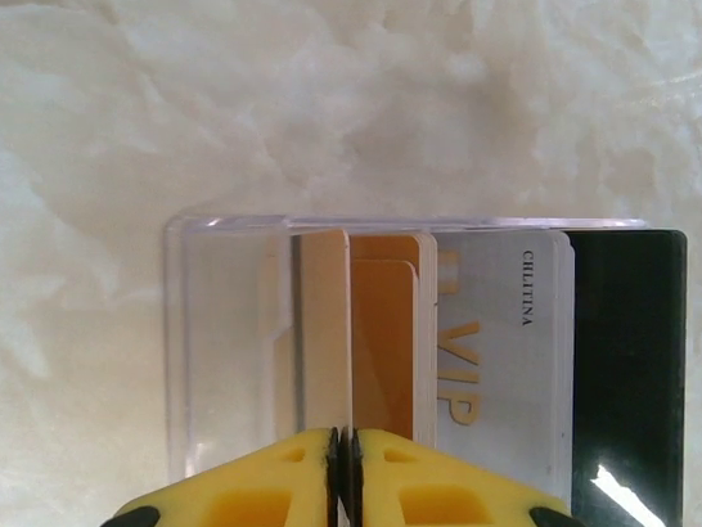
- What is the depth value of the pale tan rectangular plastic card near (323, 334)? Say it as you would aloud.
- ten centimetres
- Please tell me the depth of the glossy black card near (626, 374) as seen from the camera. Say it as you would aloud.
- thirteen centimetres
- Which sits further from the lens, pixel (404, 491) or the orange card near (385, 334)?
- the orange card near (385, 334)
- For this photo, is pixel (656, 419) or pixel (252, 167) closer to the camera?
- pixel (656, 419)
